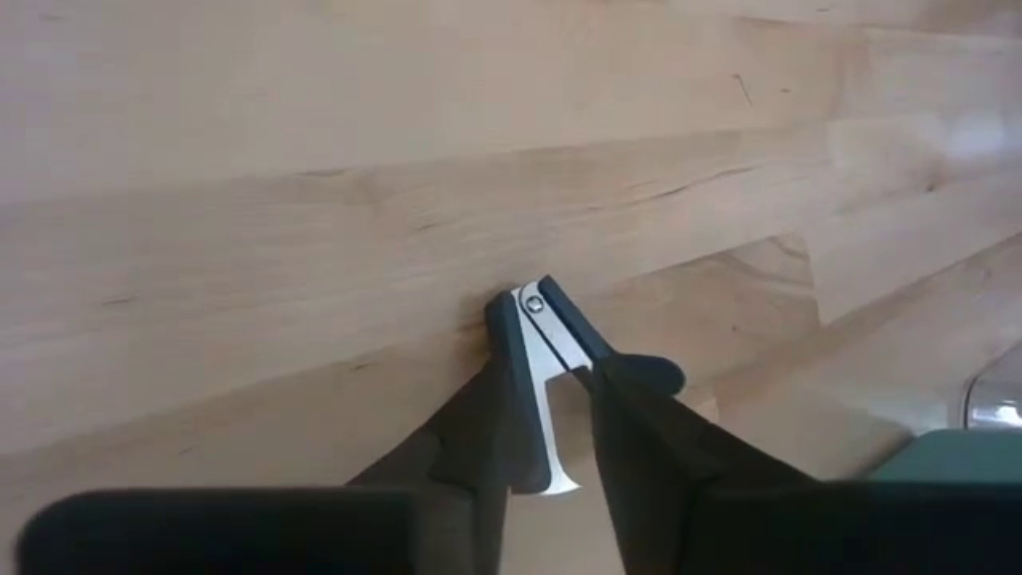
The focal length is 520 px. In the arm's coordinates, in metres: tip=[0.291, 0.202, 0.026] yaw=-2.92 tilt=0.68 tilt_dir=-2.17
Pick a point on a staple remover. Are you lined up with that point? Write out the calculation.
Staple remover: pixel (543, 360)
Going straight down, the gripper lands at: (463, 366)
Gap right in the picture ≈ 0.016 m
Gap up in the picture ≈ 0.003 m
Picture right, in the arm's axes = (cos(yaw), sin(yaw)) = (cos(-2.92), sin(-2.92)) = (-0.976, -0.220)
Picture up, in the arm's axes = (-sin(yaw), cos(yaw)) = (0.220, -0.976)
Move = gap right × picture right + gap up × picture up = 0.016 × (-0.976, -0.220) + 0.003 × (0.220, -0.976) = (-0.015, -0.006) m
Goal = tip + move = (0.291, 0.202) + (-0.015, -0.006) = (0.276, 0.196) m
Length of the move = √((-0.015)² + (-0.006)²) = 0.016 m
Lined up (within 0.02 m)? 0.016 < 0.02, so yes
